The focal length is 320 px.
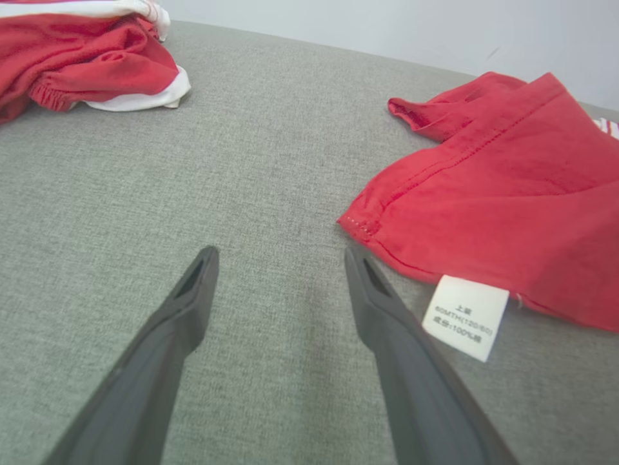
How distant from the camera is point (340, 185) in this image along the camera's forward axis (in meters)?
0.19

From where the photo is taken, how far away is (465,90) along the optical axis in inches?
9.10

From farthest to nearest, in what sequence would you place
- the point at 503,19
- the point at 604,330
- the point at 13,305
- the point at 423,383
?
the point at 503,19
the point at 604,330
the point at 13,305
the point at 423,383

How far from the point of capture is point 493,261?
0.486ft

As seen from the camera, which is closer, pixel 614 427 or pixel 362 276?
pixel 362 276

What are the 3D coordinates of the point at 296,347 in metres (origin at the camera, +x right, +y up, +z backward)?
(-0.006, -0.049, -0.131)

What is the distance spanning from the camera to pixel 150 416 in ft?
0.19

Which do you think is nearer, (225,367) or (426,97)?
(225,367)

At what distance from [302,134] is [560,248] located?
0.15 m

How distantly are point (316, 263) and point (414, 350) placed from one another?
8.8 cm

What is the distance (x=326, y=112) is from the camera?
0.24m

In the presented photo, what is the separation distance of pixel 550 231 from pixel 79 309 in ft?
0.72

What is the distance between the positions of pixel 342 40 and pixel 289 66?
1.051ft

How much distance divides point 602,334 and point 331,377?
0.14 m

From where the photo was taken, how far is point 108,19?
0.19m

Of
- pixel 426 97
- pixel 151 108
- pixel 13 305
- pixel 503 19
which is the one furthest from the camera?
pixel 503 19

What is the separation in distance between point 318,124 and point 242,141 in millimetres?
57

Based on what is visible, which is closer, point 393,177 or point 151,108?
point 393,177

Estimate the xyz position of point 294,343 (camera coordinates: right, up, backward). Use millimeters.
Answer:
(-6, -47, -132)

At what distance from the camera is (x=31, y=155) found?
0.551 feet

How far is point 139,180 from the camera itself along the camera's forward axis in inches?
6.61

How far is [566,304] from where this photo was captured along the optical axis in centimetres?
14.8

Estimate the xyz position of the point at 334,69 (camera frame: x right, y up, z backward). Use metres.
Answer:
(0.023, 0.153, -0.301)
